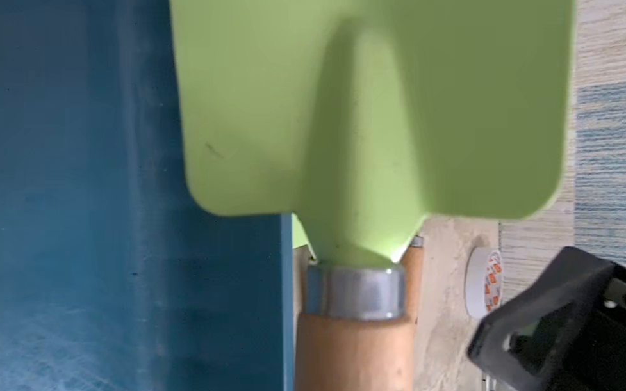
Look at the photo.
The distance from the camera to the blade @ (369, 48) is 0.076 m.
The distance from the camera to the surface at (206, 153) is 0.089 m.
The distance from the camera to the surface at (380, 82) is 0.076 m.
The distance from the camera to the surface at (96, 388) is 0.186 m.
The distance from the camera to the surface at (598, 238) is 0.569 m.
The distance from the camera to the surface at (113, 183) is 0.192 m.
